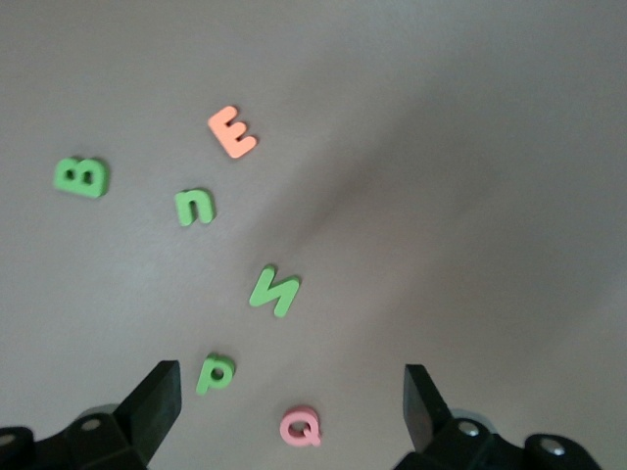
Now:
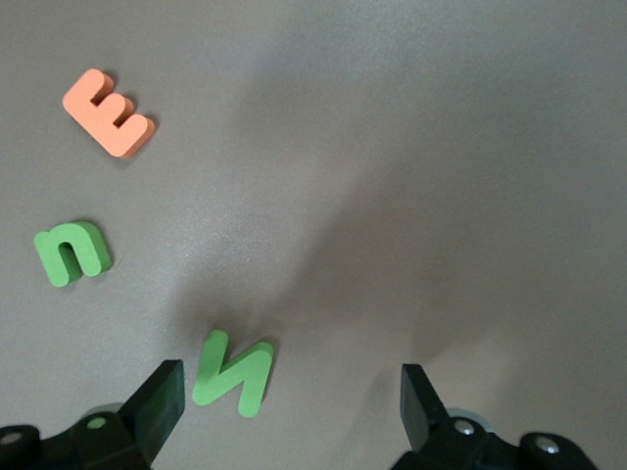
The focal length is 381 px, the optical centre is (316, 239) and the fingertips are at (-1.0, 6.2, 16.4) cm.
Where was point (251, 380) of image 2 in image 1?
[285, 296]
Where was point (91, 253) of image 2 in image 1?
[207, 209]
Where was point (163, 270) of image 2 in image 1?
[244, 224]
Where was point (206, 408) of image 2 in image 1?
[256, 309]
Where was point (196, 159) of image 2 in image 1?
[276, 164]
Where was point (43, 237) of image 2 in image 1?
[181, 196]
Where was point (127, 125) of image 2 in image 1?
[244, 141]
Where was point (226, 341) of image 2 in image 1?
[275, 272]
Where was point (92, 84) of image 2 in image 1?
[228, 115]
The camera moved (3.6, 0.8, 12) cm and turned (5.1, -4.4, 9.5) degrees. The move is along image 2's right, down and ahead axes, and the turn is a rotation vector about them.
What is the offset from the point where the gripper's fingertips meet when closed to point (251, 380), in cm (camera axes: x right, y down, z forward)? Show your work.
In image 1: (285, 296)
Lens distortion: small
Without the rotation = (285, 296) rotated by (-5.1, 4.4, -9.5) degrees = (327, 333)
Shift in x = 327 - 251 = 76 px
Pixels from centre = 327 - 316 = 11 px
Depth = (focal length * move right - pixels from centre * move ahead) / shift = (381 * 3.6 - 11 * 12) / 76 = (1371.6 - 132) / 76 = 1239.6 / 76 = 16.3 cm
Right of the camera = (x - centre x) * depth / focal length = (251 - 316) * 16.3 / 381 = -2.8 cm
Down from the camera = (y - centre y) * depth / focal length = (380 - 239) * 16.3 / 381 = 6.0 cm
From the fingertips = (right, down, depth) - fingertips = (-2.8, 6.0, 16.3) - (-1.0, 6.2, 16.4) = (-1.8, -0.2, -0.1) cm
Between the fingers? yes
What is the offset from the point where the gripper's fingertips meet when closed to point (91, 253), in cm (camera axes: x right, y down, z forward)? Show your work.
In image 1: (207, 209)
Lens distortion: small
Without the rotation = (207, 209) rotated by (-5.1, 4.4, -9.5) degrees = (237, 259)
Shift in x = 237 - 91 = 146 px
Pixels from centre = 237 - 316 = -79 px
Depth = (focal length * move right - pixels from centre * move ahead) / shift = (381 * 3.6 - (-79) * 12) / 146 = (1371.6 - (-948)) / 146 = 2319.6 / 146 = 15.9 cm
Right of the camera = (x - centre x) * depth / focal length = (91 - 316) * 15.9 / 381 = -9.4 cm
Down from the camera = (y - centre y) * depth / focal length = (253 - 239) * 15.9 / 381 = 0.6 cm
From the fingertips = (right, down, depth) - fingertips = (-9.4, 0.6, 15.9) - (-1.0, 6.2, 16.4) = (-8.4, -5.6, -0.5) cm
Between the fingers? no
